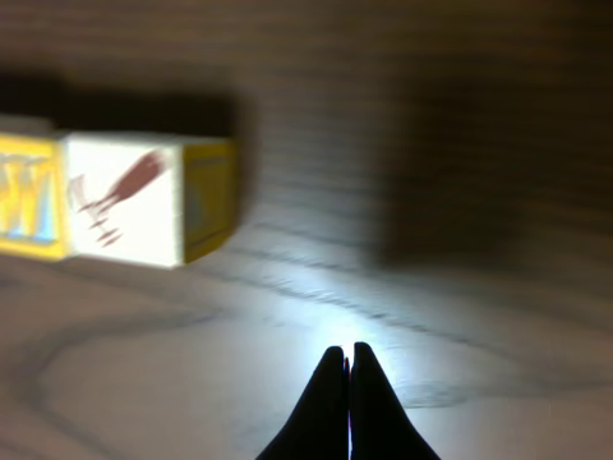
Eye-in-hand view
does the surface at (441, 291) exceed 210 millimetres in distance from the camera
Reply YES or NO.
NO

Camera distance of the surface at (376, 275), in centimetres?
12.0 centimetres

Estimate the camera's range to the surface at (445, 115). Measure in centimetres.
10.5 centimetres

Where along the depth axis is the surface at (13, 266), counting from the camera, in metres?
0.155 metres

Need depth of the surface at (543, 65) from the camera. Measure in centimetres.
9.7 centimetres

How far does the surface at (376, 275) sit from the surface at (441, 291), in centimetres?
1.9 centimetres

